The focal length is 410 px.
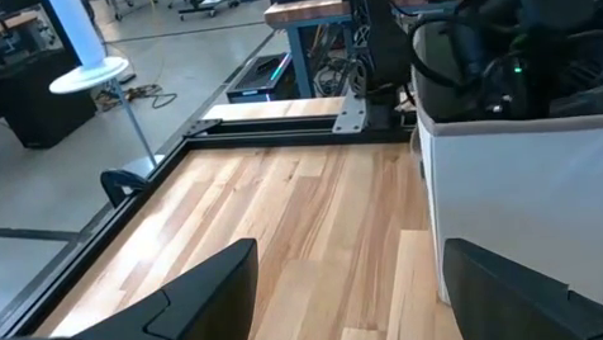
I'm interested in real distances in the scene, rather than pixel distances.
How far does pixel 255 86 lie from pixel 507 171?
184.1 cm

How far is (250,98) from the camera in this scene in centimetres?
202.4

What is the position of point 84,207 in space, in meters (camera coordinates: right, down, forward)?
(-1.385, 0.241, 2.661)

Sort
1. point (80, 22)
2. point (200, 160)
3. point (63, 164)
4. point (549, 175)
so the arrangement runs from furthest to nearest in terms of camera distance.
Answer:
point (63, 164)
point (80, 22)
point (200, 160)
point (549, 175)

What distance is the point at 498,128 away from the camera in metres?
0.283

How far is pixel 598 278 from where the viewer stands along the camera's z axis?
34.6cm

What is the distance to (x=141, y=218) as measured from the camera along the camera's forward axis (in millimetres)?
652

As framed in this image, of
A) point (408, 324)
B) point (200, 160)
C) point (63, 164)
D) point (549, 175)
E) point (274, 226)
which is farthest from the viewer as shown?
point (63, 164)

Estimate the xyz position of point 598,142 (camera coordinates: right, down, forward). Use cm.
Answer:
(20.7, -1.9, 27.6)

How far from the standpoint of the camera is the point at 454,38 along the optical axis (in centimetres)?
39.5

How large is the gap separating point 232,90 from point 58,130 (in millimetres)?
2239

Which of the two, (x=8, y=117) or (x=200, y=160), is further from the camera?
(x=8, y=117)

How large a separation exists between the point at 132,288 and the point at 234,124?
0.404m

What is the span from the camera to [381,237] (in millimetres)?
510

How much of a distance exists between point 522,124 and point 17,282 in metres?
2.589

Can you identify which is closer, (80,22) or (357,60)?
(357,60)

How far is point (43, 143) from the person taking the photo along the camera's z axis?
3489 millimetres

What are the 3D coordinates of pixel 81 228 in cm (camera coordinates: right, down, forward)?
(-129.9, 35.1, 246.1)

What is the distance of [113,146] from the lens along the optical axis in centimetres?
334.5

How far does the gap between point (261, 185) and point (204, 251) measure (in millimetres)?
152

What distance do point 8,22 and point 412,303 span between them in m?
4.198

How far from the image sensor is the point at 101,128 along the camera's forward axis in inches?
145.16
